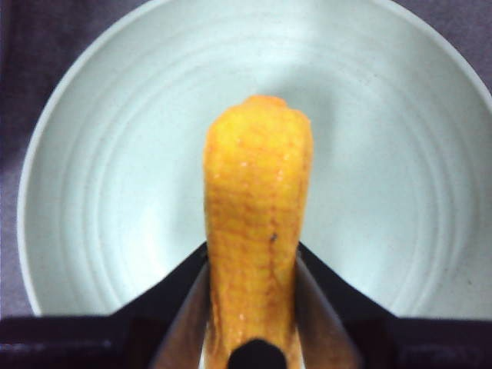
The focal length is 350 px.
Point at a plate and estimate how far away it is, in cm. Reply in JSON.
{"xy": [398, 108], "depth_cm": 15.3}
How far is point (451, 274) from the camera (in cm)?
15.4
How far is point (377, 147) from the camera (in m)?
0.158
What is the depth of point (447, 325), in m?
0.058
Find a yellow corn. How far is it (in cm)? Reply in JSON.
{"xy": [258, 146], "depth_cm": 10.0}
